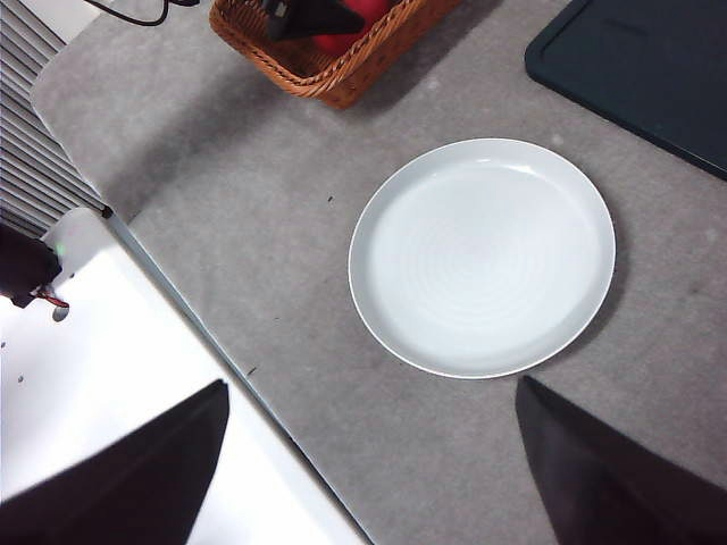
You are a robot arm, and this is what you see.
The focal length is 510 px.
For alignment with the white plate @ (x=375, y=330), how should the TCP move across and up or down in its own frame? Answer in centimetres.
Right: 0.2cm / down: 10.0cm.
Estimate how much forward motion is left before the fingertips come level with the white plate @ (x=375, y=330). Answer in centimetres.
Approximately 22.0cm.
